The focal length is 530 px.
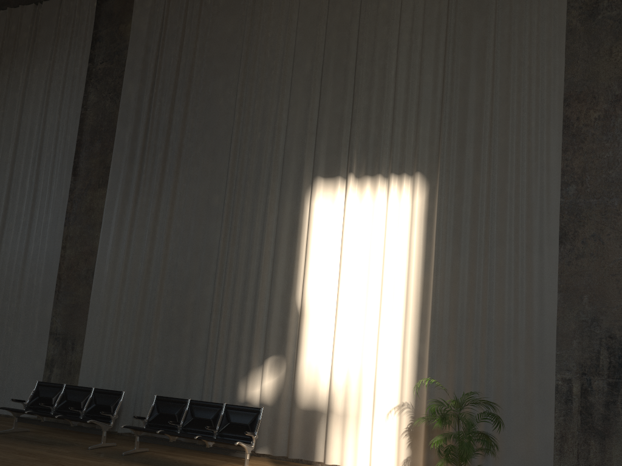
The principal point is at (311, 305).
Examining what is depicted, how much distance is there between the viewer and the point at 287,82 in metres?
8.99

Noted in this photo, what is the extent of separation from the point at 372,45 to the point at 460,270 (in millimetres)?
3962

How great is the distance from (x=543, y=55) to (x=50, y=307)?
30.5 ft

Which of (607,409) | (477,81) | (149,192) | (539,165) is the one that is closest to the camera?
(607,409)

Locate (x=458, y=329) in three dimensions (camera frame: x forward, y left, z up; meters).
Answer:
(7.34, -2.04, -0.34)

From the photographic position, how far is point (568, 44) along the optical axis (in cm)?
757

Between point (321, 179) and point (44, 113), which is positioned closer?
point (321, 179)

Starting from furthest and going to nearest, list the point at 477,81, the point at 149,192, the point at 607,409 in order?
the point at 149,192 > the point at 477,81 > the point at 607,409

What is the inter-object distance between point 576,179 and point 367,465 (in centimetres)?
490

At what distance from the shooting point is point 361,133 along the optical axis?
27.4ft

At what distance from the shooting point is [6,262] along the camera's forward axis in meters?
10.6

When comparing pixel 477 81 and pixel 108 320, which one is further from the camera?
pixel 108 320

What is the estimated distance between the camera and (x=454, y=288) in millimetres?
7471

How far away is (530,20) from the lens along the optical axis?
7.65 m

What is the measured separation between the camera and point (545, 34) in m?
7.56

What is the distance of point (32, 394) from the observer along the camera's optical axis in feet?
29.0

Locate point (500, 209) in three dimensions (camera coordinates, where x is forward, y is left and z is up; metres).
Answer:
(7.44, -2.64, 1.33)

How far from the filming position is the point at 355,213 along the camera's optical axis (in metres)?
8.21

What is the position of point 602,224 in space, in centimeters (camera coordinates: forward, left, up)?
(708, -387, 107)

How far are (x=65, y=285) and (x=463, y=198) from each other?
24.4 feet

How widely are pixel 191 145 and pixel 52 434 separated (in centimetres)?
542

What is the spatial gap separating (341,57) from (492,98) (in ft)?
8.40

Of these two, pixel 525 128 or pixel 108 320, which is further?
pixel 108 320
